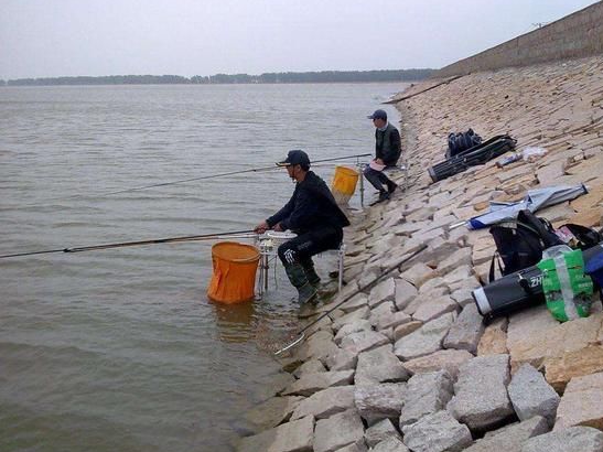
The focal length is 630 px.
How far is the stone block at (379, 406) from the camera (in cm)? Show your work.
Opposite edges: (353, 401), (404, 401)
True size ≈ 28.7 cm
Apparent size = 404 - 353 = 51 px
Distance = focal length * true size / apparent size = 630 * 28.7 / 51 = 354.5 cm
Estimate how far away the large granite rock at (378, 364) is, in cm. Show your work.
Opposite edges: (355, 371), (408, 371)
True size ≈ 35.3 cm
Apparent size = 408 - 355 = 53 px
Distance = focal length * true size / apparent size = 630 * 35.3 / 53 = 419.6 cm
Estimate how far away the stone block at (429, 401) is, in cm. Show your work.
Opposite edges: (399, 417), (453, 389)
True size ≈ 32.9 cm
Apparent size = sqrt((453 - 399)^2 + (417 - 389)^2) = 61 px
Distance = focal length * true size / apparent size = 630 * 32.9 / 61 = 339.8 cm
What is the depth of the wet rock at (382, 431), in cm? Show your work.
Opposite edges: (364, 438), (396, 427)
True size ≈ 17.8 cm
Apparent size = sqrt((396 - 364)^2 + (438 - 427)^2) = 34 px
Distance = focal length * true size / apparent size = 630 * 17.8 / 34 = 329.8 cm
